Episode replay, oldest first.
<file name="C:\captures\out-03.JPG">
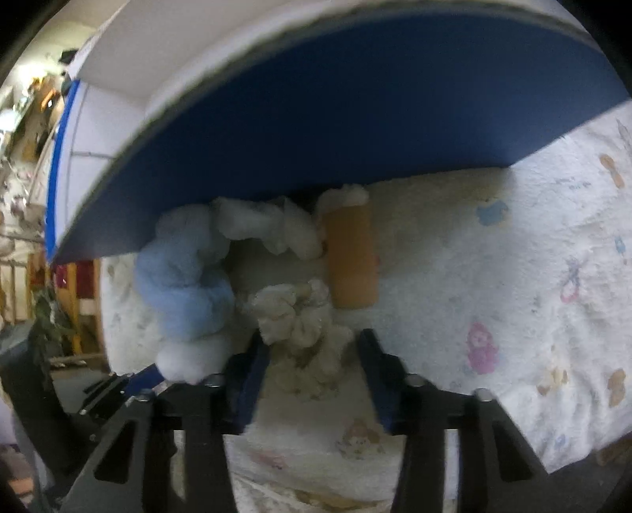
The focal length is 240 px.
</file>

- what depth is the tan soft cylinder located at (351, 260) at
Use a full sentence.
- The camera is 125 millimetres from the tan soft cylinder located at (351, 260).
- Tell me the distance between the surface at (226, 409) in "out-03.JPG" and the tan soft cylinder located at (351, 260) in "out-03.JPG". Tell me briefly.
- My estimate is 91 millimetres.
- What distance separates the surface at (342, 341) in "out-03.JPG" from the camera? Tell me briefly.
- It's about 120 millimetres away.
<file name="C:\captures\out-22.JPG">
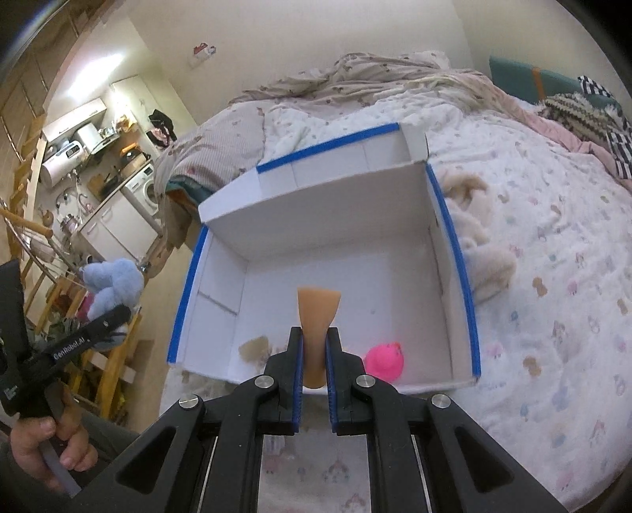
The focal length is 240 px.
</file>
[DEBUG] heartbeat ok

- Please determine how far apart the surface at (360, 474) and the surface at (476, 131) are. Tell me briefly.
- I get 909 millimetres.
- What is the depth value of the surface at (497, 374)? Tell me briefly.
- 200 millimetres.
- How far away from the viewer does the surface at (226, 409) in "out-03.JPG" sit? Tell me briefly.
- Looks like 71 millimetres.
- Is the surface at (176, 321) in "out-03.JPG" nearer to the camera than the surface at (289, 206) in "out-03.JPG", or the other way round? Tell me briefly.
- Should be the surface at (176, 321) in "out-03.JPG".
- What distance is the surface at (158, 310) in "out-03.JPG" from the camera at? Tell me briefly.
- That's 93 millimetres.
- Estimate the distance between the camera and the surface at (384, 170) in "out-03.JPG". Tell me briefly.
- It's about 101 millimetres away.
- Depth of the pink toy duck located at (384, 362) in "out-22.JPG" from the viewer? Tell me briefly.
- That's 240 millimetres.
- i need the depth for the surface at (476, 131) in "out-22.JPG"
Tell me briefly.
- Roughly 557 millimetres.
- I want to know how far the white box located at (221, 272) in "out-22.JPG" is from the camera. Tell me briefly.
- 380 millimetres, roughly.
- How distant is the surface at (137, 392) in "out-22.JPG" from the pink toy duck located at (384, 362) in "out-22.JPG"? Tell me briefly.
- approx 1575 millimetres
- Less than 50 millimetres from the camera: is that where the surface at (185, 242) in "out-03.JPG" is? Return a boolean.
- false
